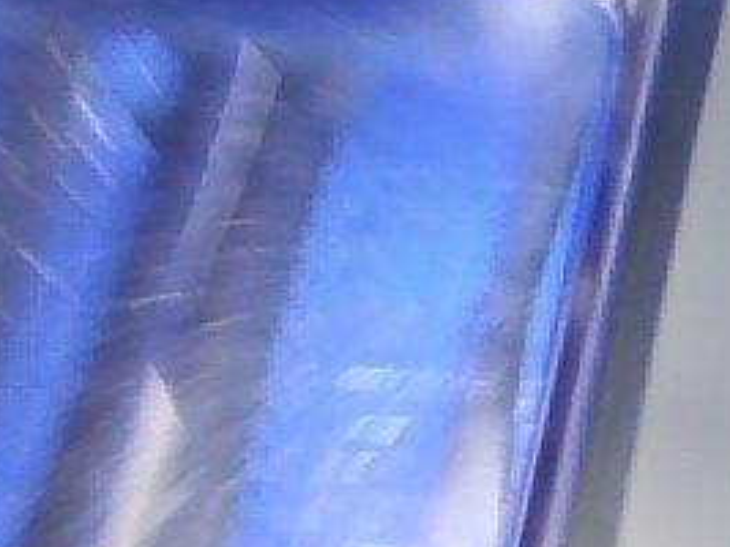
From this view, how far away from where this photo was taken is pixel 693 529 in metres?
0.23

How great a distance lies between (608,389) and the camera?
25.1 cm

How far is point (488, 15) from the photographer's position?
282 mm

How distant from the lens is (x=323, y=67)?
0.29 m

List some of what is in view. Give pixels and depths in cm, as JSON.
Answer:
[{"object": "silver tray", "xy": [725, 436], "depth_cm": 23.8}]

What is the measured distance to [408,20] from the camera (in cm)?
28.2
